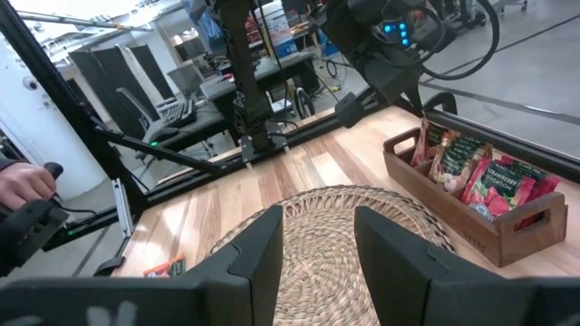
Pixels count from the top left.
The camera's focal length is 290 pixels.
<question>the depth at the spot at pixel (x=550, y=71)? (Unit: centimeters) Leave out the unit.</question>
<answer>248.7</answer>
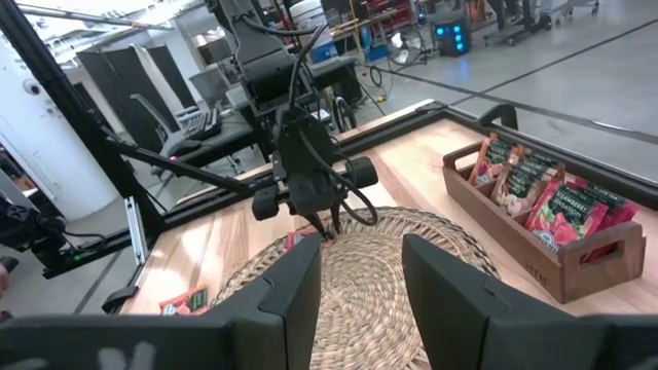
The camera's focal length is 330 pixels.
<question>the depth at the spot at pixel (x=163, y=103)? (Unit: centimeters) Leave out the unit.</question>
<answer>327.2</answer>
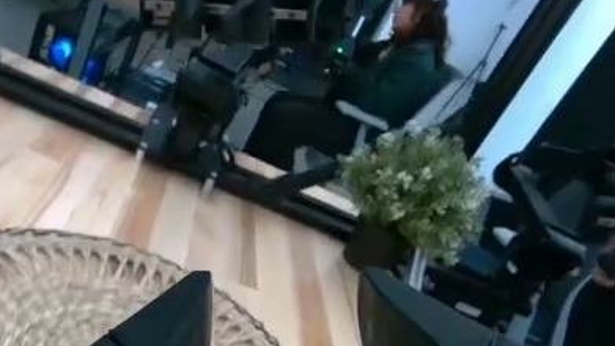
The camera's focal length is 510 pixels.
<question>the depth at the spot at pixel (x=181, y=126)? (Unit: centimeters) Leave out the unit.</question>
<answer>70.9</answer>
